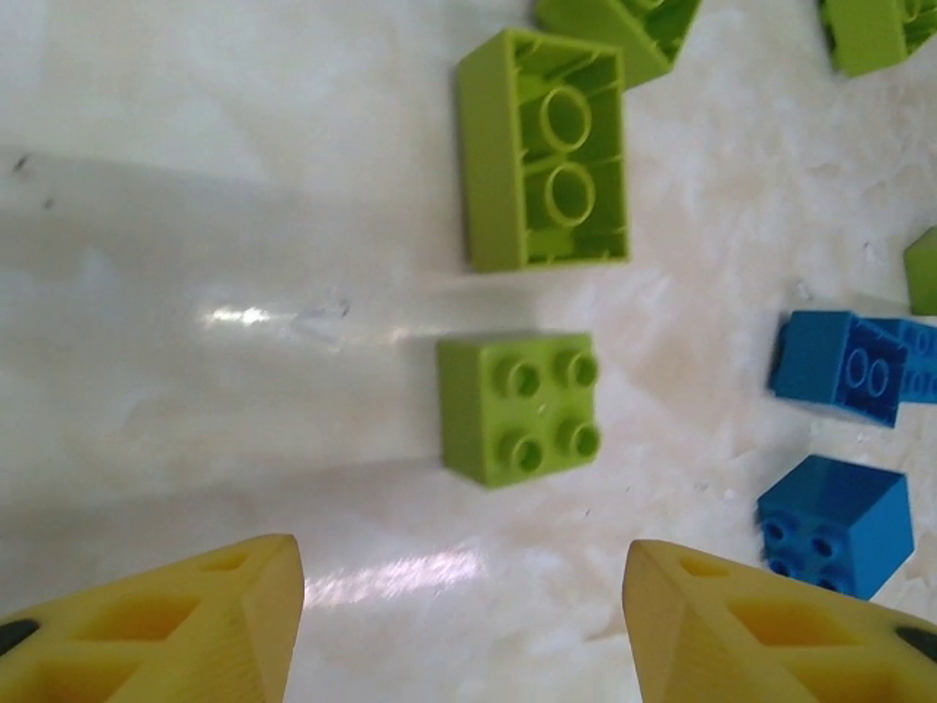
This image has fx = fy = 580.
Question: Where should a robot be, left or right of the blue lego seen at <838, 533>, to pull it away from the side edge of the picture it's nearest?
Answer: left

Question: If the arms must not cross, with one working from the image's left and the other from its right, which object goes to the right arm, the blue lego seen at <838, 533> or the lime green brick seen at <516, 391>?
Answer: the blue lego

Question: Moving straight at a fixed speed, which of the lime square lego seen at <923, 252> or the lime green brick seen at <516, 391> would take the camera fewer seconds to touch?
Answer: the lime green brick

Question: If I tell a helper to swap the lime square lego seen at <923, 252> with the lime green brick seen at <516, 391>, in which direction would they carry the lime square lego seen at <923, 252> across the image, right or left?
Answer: left

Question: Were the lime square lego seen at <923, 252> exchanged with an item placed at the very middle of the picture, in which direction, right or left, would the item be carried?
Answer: right

